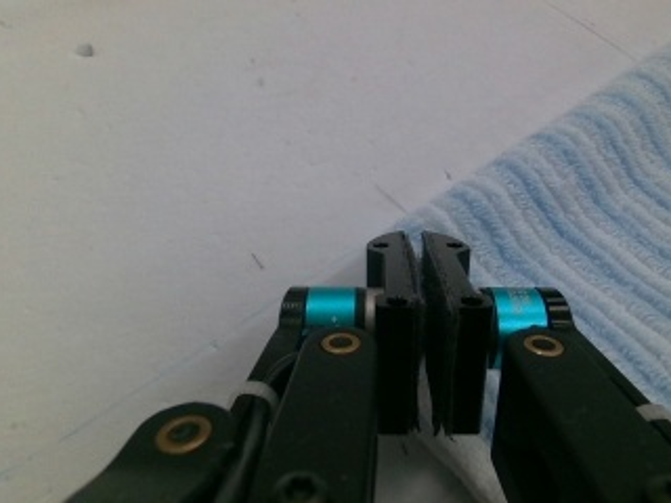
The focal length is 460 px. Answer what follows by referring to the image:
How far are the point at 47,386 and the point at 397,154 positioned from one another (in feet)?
0.36

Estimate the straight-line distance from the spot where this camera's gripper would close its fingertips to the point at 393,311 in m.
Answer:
0.04

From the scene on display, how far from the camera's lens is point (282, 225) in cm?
12.7

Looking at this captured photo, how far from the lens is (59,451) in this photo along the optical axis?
0.09 metres

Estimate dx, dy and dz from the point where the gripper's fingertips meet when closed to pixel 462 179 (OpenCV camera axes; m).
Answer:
(0.022, -0.030, 0.028)

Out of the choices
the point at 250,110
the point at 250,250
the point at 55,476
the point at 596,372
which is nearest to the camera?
the point at 596,372

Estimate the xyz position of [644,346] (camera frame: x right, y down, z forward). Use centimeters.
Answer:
(6.8, 2.1, 9.5)

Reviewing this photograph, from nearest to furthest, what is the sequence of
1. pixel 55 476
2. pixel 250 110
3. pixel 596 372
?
pixel 596 372 → pixel 55 476 → pixel 250 110

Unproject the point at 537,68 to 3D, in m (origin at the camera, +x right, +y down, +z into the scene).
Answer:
(0.082, -0.075, 0.179)

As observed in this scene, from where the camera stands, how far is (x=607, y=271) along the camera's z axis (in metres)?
0.11

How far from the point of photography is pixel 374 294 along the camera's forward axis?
81mm

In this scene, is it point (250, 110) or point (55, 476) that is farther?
point (250, 110)

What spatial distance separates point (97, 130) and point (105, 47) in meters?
0.04

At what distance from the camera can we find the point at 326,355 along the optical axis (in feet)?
0.22

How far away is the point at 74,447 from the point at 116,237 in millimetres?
50

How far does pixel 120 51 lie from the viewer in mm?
161

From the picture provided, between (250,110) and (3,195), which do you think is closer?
(3,195)

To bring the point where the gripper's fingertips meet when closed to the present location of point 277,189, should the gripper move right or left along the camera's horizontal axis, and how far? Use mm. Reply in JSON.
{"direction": "left", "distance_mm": 35}

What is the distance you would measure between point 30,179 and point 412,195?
0.10 m

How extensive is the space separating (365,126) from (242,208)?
52 mm

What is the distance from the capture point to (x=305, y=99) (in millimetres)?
156

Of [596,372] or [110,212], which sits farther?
[110,212]

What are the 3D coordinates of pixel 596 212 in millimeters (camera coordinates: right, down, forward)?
(76, -11, 127)

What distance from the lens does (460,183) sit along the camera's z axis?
12.5 cm

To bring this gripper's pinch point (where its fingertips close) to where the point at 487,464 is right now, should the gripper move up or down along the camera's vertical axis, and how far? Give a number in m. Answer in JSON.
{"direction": "down", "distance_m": 0.031}

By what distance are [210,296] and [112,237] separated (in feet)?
0.10

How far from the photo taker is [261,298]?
114mm
